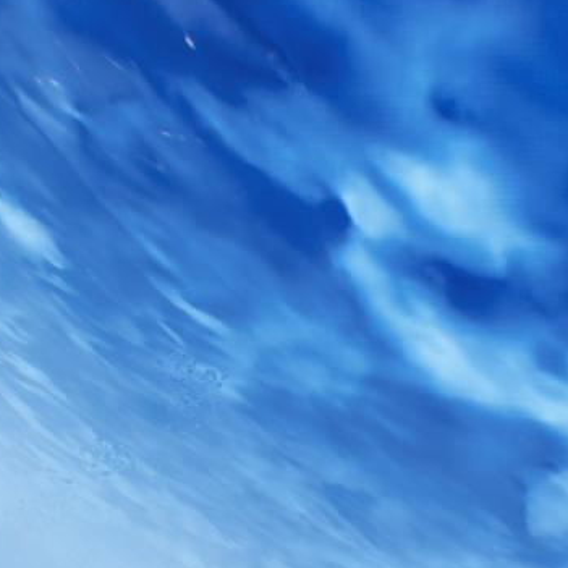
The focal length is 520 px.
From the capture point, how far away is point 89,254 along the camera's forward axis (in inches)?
523

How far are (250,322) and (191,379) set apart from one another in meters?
4.15

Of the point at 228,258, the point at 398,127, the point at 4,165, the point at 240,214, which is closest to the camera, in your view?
the point at 398,127

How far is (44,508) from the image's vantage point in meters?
46.5

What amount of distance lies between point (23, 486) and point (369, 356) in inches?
1739

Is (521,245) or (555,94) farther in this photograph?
(521,245)

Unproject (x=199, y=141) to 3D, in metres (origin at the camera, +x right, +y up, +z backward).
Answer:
(-1.41, 2.31, -9.23)

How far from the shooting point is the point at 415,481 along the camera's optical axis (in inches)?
491

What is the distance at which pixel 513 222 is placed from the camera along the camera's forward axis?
730 centimetres

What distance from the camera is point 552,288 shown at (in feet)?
24.9

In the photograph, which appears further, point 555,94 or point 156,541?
point 156,541

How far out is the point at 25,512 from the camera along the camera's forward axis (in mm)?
55338

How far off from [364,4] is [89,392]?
17263 millimetres

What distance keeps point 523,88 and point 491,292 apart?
9.78 feet

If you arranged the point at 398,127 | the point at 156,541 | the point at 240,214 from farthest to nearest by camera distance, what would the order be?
the point at 156,541 → the point at 240,214 → the point at 398,127

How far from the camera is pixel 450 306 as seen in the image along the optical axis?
8.68 meters

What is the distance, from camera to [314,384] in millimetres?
11981

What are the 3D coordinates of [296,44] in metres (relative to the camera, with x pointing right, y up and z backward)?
(0.17, 3.06, -7.40)

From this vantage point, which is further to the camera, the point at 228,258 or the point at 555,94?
the point at 228,258

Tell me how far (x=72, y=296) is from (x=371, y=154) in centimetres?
1075

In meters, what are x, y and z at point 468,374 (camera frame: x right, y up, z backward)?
(3.41, -1.71, -9.38)

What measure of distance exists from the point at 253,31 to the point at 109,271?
761 centimetres

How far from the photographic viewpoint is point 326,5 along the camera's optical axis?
6.93 meters
